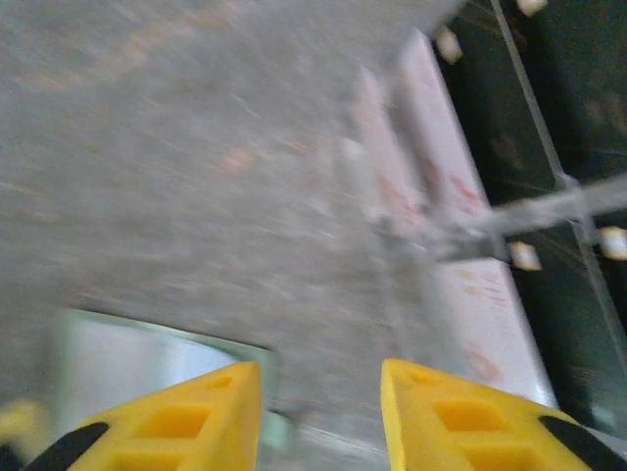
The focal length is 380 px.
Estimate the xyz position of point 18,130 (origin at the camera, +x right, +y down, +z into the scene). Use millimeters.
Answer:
(-229, -78, 291)

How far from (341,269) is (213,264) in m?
0.088

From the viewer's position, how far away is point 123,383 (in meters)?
0.269

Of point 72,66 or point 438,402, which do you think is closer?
point 438,402

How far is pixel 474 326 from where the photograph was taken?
194 mm

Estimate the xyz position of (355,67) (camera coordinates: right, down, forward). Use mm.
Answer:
(24, -105, 243)

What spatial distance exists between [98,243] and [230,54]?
16.5 cm

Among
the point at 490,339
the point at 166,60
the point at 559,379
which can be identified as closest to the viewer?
the point at 559,379

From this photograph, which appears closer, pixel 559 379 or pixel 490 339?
pixel 559 379

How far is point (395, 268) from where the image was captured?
239 millimetres

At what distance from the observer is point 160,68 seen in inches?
10.57

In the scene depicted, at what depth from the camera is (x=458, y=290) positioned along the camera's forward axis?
0.202 m

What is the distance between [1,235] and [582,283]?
37.6 centimetres

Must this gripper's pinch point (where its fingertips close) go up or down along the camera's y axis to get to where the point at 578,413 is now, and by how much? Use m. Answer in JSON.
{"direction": "down", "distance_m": 0.037}

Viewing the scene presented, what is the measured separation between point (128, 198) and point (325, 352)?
6.92 inches

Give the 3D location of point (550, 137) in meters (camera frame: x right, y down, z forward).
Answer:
(0.086, -0.035, 0.140)

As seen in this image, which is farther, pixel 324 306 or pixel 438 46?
pixel 324 306

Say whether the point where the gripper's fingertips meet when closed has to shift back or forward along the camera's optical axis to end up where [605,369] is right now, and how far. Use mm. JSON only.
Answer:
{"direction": "forward", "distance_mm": 45}

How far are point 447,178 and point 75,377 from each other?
0.294 m

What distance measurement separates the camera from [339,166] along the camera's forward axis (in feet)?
0.805

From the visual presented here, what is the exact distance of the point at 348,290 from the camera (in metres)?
0.245

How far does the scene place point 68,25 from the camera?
0.926 feet

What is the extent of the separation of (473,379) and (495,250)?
3.20 inches

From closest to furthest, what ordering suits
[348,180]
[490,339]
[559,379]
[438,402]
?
[438,402], [559,379], [490,339], [348,180]

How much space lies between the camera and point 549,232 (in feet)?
0.477

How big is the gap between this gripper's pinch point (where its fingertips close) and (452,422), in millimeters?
33

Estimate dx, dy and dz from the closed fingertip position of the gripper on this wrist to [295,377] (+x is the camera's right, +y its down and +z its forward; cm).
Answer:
(-1.5, 6.0, 15.8)
